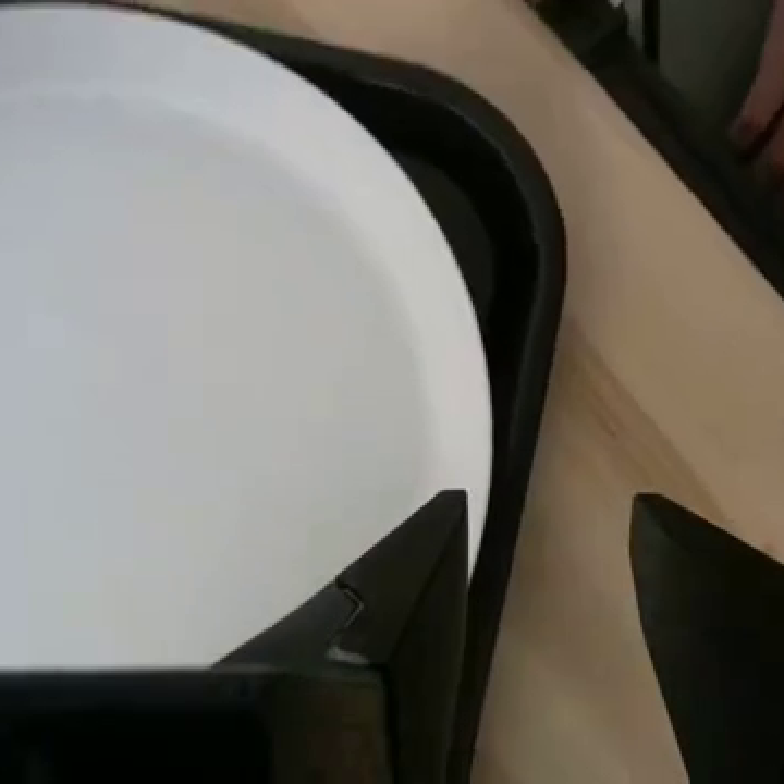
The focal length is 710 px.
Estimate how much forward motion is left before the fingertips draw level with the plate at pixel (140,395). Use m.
~0.138 m
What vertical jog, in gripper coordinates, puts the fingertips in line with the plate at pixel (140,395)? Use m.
0.029 m down
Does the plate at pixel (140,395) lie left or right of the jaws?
left
